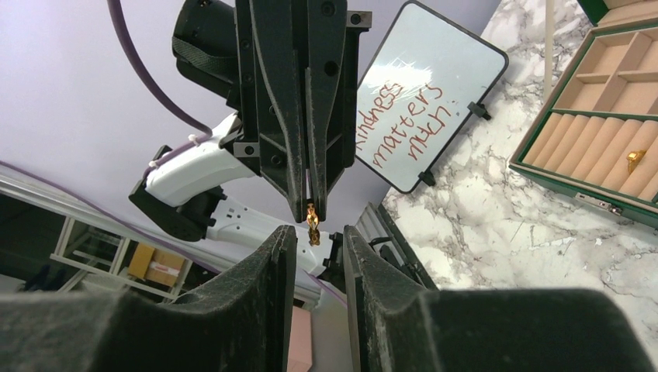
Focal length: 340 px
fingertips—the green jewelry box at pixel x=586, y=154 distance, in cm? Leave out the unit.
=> 29.4
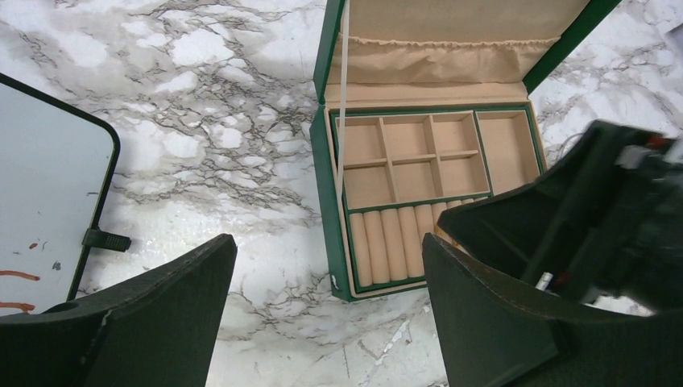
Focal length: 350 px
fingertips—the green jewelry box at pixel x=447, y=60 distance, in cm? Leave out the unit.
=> 23.1
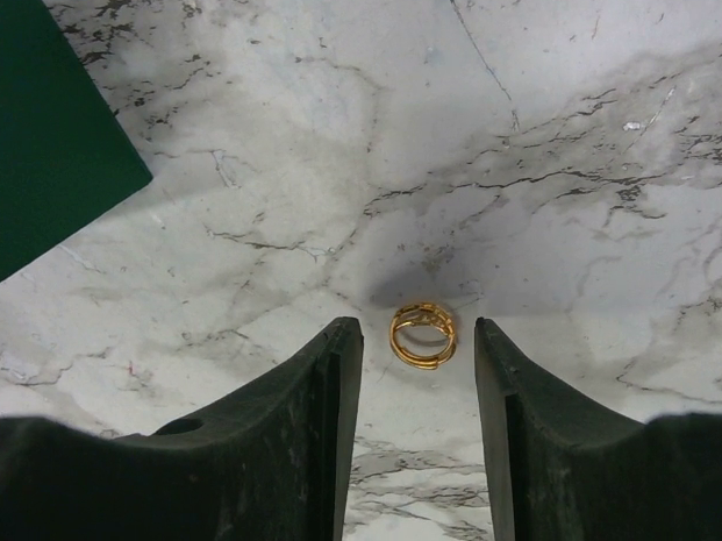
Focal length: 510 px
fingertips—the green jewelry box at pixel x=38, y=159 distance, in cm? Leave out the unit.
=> 10.1
